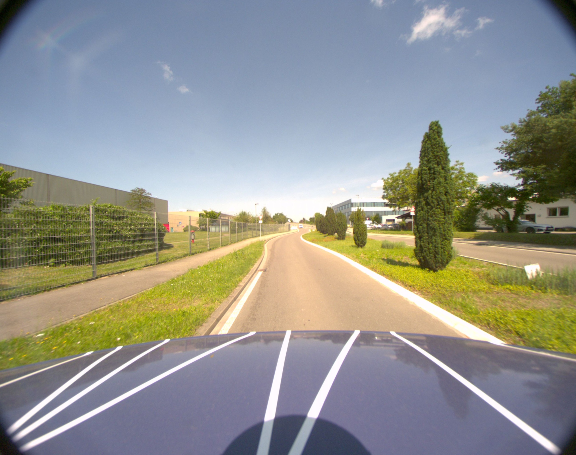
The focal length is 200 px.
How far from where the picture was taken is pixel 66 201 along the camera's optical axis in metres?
41.3

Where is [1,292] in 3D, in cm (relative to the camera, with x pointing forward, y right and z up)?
(463, -658, -143)

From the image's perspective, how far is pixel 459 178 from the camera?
2637 cm

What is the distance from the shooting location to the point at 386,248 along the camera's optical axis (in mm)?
12161

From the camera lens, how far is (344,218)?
1926cm

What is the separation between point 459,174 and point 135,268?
3540cm

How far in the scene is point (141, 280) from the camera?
6.18m

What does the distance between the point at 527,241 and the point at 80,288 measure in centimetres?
2169

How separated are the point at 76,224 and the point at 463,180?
38061mm

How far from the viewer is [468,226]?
22.0m

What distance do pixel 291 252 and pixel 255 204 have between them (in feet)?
63.3

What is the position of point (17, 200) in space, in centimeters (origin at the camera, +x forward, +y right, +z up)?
(1326, -1778, 195)

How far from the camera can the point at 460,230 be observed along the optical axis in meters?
22.6

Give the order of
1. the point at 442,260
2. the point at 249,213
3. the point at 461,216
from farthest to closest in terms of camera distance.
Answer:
1. the point at 249,213
2. the point at 461,216
3. the point at 442,260

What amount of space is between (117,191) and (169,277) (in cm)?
6425

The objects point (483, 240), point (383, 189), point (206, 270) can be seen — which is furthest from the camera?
point (383, 189)

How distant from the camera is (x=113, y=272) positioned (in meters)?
6.93

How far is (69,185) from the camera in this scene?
41.8m

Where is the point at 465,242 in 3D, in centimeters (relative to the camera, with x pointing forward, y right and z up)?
(1504, 1307, -98)

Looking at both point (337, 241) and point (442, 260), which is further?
point (337, 241)

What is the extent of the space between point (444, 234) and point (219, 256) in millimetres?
10160

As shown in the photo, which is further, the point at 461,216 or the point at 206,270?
the point at 461,216

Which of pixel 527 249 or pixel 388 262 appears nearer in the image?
pixel 388 262
